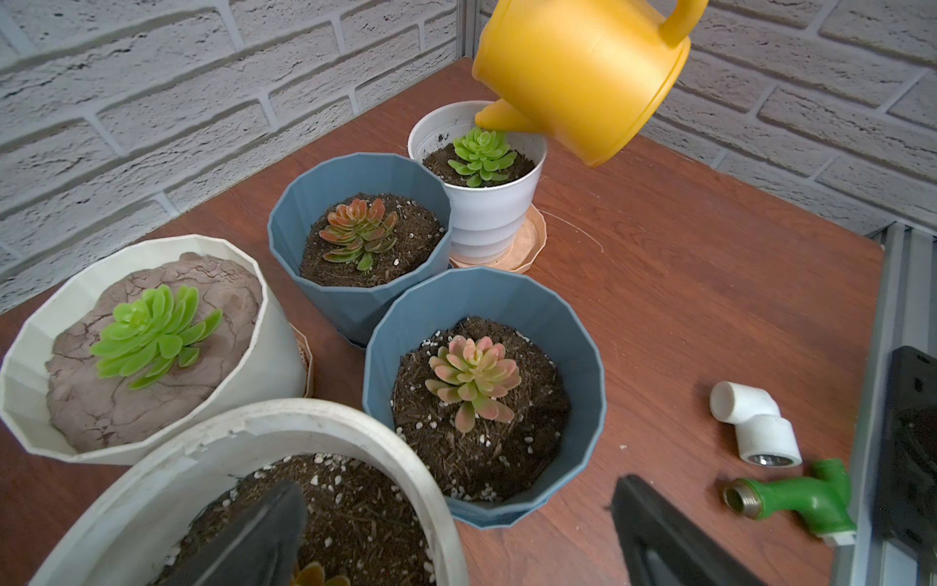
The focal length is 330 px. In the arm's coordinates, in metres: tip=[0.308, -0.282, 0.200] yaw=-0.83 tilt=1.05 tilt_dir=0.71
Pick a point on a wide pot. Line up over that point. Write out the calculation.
Wide pot: at (303, 421)
Spot straight below the gripper: (456, 503)
Error right in the image ≈ -0.073 m
Error up in the image ≈ 0.033 m
Image right, in the arm's axes = (cos(yaw), sin(yaw)) = (cos(-0.83), sin(-0.83)) = (0.675, -0.738)
Image up, in the arm's axes = (-sin(yaw), cos(yaw)) = (0.738, 0.675)
Move = error right · image right + error up · image up = -0.073 · (0.675, -0.738) + 0.033 · (0.738, 0.675) = (-0.025, 0.076) m
New position = tip + move = (0.308, -0.282) + (-0.025, 0.076) = (0.283, -0.206) m
Length of the move = √((-0.025)² + 0.076²) = 0.080 m
Lined up before moving (within 0.02 m)? 0.080 ≥ 0.02, so no
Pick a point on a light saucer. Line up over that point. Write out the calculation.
Light saucer: at (522, 257)
Spot straight below the gripper: (456, 503)
Error right in the image ≈ 0.081 m
Error up in the image ≈ 0.242 m
Image right, in the arm's axes = (cos(yaw), sin(yaw)) = (cos(-0.83), sin(-0.83)) = (0.675, -0.738)
Image up, in the arm's axes = (-sin(yaw), cos(yaw)) = (0.738, 0.675)
Move = error right · image right + error up · image up = 0.081 · (0.675, -0.738) + 0.242 · (0.738, 0.675) = (0.233, 0.104) m
New position = tip + move = (0.308, -0.282) + (0.233, 0.104) = (0.541, -0.178) m
Length of the move = √(0.233² + 0.104²) = 0.255 m
Lined up before moving (within 0.02 m)? 0.255 ≥ 0.02, so no
